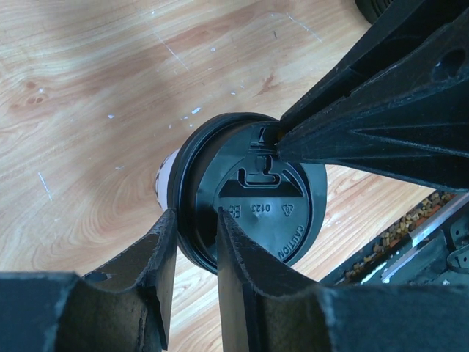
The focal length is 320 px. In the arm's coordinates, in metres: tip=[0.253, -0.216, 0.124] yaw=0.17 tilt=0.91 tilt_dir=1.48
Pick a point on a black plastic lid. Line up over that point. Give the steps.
Black plastic lid: at (231, 176)
Where the gripper would land: (196, 216)
Gap right in the image ≈ 0.016 m
Gap up in the image ≈ 0.018 m
Image right, in the arm's axes = (cos(yaw), sin(yaw)) = (cos(0.17), sin(0.17)) = (0.986, 0.169)
Image up, in the arm's axes = (-sin(yaw), cos(yaw)) = (-0.169, 0.986)
Move = gap right × image right + gap up × image up = 0.016 × (0.986, 0.169) + 0.018 × (-0.169, 0.986) = (0.013, 0.020) m
Goal = tip + move = (0.253, -0.216) + (0.013, 0.020) = (0.266, -0.196) m
Distance to move = √(0.013² + 0.020²) = 0.024 m
Lined up to begin with (within 0.02 m)? 0.024 ≥ 0.02, so no
